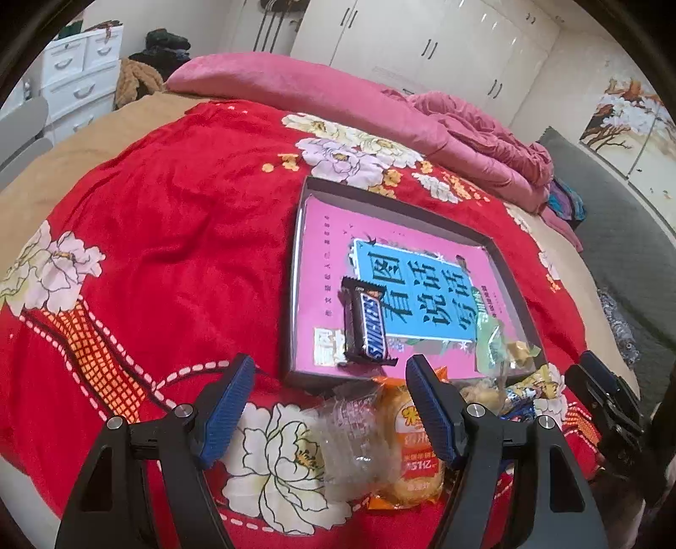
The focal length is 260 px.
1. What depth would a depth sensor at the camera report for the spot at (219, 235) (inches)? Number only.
8.8
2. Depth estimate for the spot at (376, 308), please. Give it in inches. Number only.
8.2
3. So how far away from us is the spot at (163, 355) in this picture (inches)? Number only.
5.3
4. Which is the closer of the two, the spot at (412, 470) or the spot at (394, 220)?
spot at (412, 470)
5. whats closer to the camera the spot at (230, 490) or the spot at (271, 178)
spot at (230, 490)
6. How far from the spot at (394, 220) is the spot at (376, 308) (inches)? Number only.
6.5
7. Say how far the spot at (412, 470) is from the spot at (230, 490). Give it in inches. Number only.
4.3
